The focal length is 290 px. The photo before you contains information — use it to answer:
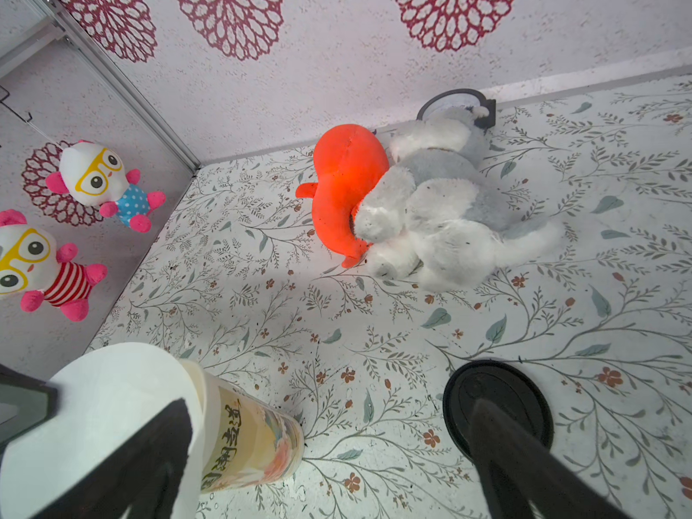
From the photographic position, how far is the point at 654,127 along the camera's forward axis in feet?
1.226

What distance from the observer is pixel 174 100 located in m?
0.688

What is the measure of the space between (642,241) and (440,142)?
0.750 ft

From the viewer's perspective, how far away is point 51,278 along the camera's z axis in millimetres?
499

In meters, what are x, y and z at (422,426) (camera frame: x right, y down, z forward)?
(0.078, 0.161, 0.307)

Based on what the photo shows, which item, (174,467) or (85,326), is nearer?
(174,467)

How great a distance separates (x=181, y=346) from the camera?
47.0 cm

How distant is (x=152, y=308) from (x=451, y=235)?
0.561 metres

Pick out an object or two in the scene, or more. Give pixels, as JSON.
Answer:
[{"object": "glossy black lid", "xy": [500, 404]}]

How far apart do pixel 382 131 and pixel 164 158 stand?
2.008 ft

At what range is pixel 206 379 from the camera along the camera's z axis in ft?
0.690

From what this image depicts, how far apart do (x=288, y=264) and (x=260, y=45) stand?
400 mm

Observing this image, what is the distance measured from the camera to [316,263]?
0.460 meters

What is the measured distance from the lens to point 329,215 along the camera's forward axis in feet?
1.381

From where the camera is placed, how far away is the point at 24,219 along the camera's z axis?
47.6cm

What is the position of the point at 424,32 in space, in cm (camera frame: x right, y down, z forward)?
(12.7, -34.3, 47.0)

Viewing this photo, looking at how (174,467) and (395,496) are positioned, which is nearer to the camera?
(174,467)

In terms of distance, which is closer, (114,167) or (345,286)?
(345,286)
